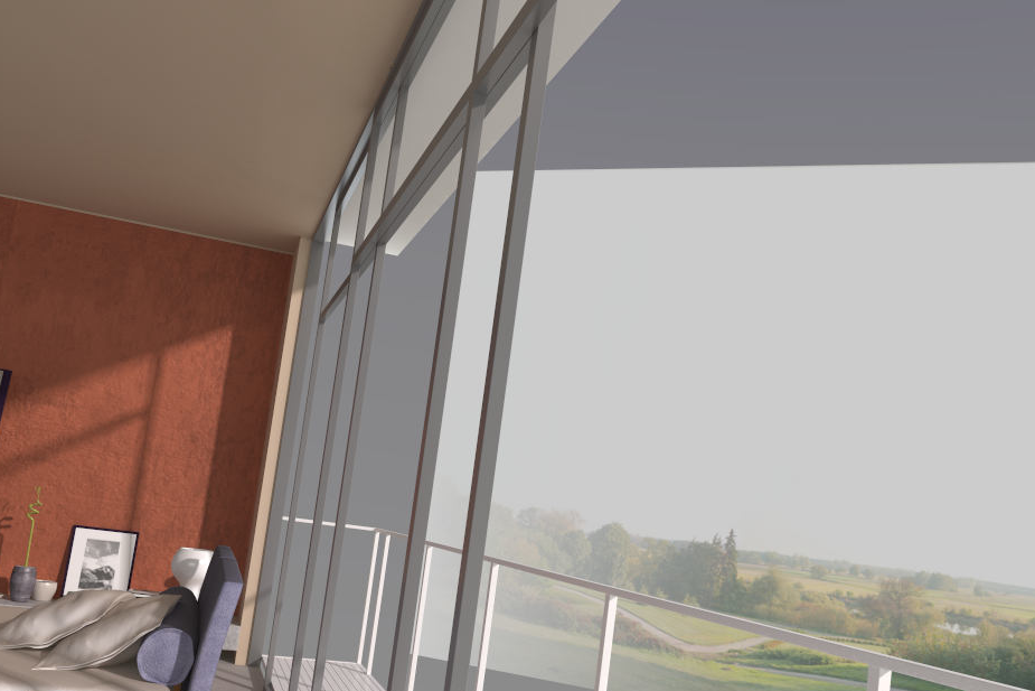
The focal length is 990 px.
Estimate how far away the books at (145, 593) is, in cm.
713.3
